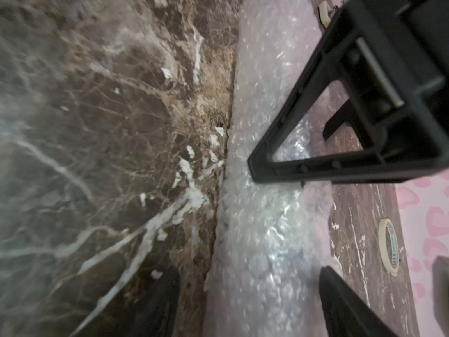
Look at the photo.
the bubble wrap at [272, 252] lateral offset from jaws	Right 1 centimeter
